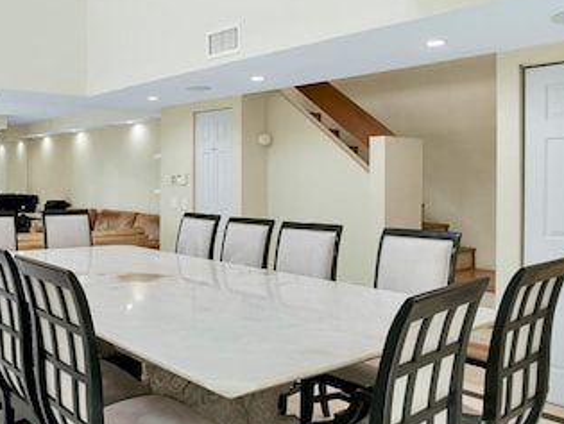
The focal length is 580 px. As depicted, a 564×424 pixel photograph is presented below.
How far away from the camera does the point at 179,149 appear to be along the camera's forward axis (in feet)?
22.5

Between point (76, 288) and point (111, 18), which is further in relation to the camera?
point (111, 18)

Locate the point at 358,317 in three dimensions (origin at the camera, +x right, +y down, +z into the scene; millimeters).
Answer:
(299, 424, 2425)

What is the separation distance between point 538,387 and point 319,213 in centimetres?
394

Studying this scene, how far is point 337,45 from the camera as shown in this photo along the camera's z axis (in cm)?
372

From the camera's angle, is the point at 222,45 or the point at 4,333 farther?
the point at 222,45

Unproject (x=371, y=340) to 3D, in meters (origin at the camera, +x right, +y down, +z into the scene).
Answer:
(0.30, 0.44, 2.08)

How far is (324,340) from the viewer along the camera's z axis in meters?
2.07

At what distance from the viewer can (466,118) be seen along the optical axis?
624 cm

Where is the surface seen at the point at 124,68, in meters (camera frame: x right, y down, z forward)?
(-1.54, -1.39, 5.45)

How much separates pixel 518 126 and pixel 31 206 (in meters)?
9.55

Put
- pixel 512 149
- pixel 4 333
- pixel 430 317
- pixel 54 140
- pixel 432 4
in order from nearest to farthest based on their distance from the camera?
pixel 430 317, pixel 4 333, pixel 432 4, pixel 512 149, pixel 54 140

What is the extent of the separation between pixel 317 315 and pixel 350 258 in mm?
3426

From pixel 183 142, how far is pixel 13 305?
15.9 ft

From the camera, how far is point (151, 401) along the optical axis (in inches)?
86.6

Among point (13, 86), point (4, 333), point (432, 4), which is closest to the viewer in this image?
point (4, 333)

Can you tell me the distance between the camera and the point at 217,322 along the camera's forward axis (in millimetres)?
2281

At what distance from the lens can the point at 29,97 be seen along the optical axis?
608 centimetres

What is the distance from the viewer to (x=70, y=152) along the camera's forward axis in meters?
10.8

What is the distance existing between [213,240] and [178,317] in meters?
2.18

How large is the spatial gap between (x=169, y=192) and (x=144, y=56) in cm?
221

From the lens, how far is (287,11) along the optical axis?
3835 mm

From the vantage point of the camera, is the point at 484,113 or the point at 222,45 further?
the point at 484,113
